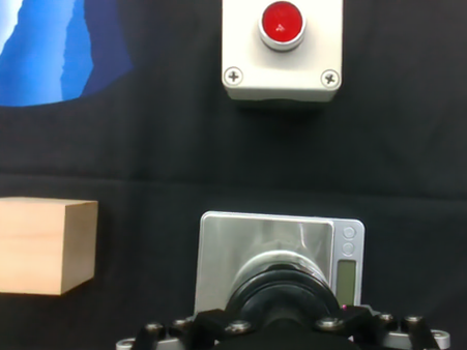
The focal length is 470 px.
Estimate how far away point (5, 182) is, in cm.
36.3
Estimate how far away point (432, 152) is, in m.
0.378
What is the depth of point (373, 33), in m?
0.376
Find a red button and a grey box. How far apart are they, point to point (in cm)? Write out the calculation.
Red button: pixel (281, 19), depth ≈ 27.7 cm
Grey box: pixel (281, 60), depth ≈ 28.9 cm
Offset across the image ≈ 2.1 cm
Depth offset = 28.9 - 27.7 = 1.2 cm
Distance = √(offset across the image² + depth offset²) = √(2.1² + 1.2²) = 2.4 cm
